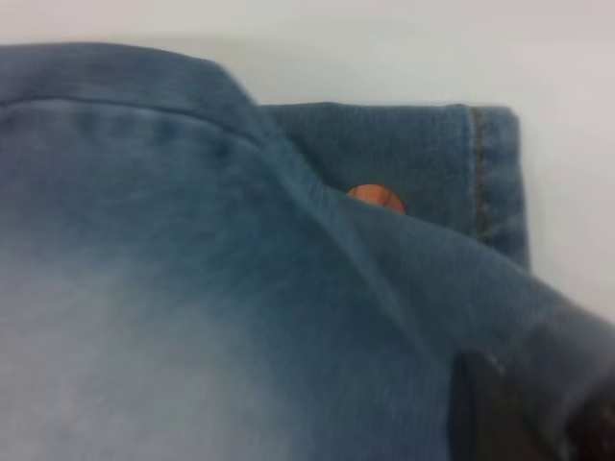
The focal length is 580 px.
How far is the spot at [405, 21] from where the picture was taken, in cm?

28.8 cm

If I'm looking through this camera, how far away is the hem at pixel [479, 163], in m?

0.252 m

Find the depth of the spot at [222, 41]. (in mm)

317 mm

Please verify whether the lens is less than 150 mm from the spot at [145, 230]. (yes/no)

No

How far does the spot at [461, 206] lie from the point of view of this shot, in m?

0.250 m

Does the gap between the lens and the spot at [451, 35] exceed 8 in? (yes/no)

Yes

